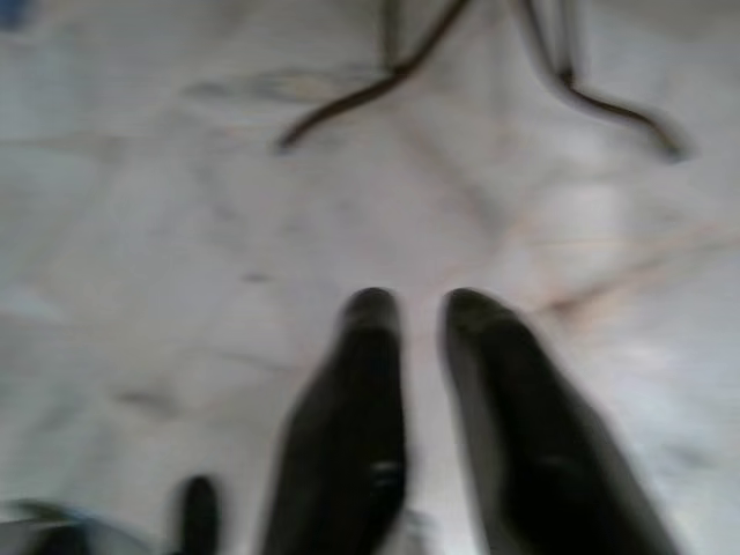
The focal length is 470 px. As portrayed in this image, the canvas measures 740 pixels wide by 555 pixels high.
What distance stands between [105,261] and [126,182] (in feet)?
0.495

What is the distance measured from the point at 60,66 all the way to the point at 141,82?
7.48 inches

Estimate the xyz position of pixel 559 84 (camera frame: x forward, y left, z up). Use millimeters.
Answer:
(627, -262, 257)

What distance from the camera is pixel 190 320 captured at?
783mm

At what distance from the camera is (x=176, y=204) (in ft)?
2.708

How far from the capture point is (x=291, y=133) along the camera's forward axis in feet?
2.541

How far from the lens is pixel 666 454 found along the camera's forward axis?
603 mm

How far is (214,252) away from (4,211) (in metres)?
0.430

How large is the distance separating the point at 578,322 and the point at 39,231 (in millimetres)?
941

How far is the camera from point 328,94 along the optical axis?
0.838 metres

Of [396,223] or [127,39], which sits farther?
[127,39]

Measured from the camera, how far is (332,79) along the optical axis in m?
0.844

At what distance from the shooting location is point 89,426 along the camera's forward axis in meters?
0.769

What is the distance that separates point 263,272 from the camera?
784 millimetres

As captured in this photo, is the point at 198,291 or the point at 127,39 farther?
the point at 127,39

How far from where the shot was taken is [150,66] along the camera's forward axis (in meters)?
0.900

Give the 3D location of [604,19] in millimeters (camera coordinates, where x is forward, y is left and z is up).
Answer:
(813, -421, 451)

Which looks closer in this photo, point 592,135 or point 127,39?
point 592,135

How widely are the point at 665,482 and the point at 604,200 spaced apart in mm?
416

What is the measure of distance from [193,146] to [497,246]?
57.0 cm

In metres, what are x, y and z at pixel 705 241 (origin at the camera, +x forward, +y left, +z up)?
(0.720, -0.532, 0.051)
